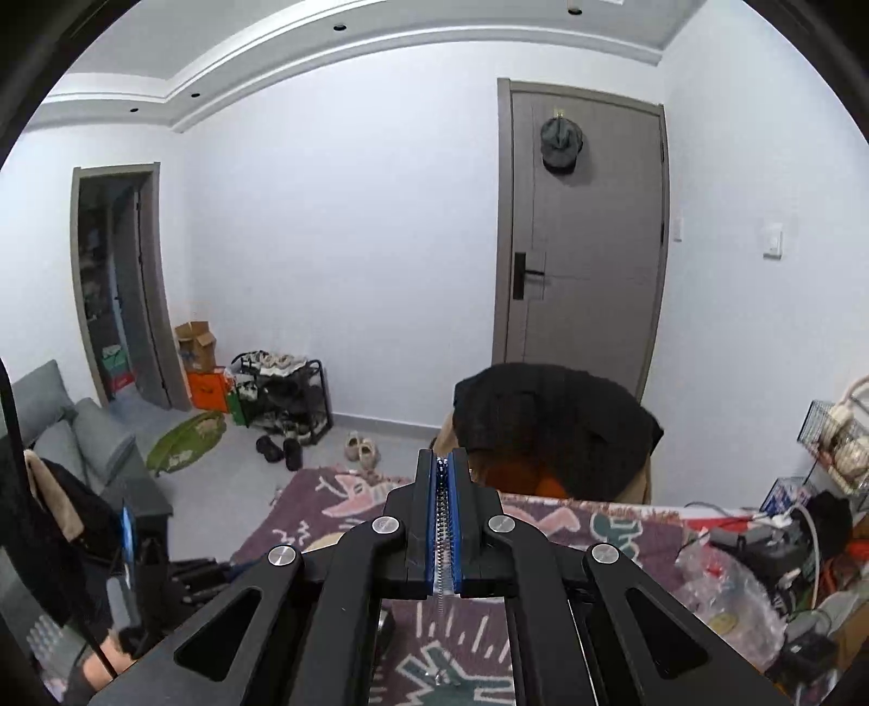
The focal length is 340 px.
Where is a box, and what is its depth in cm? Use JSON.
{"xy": [197, 341], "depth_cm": 201.7}
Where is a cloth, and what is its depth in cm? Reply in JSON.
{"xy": [574, 425], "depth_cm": 69.2}
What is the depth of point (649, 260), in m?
1.39
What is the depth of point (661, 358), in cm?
143.5
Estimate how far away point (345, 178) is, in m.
1.54
